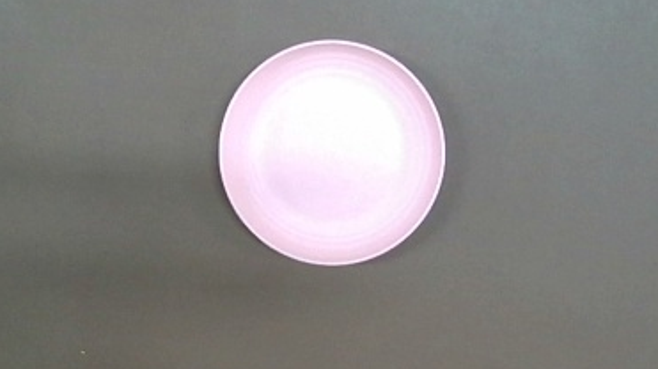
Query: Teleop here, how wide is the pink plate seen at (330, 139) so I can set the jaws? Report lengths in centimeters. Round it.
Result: 19 cm
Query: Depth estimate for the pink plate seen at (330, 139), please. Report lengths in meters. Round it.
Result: 0.60 m
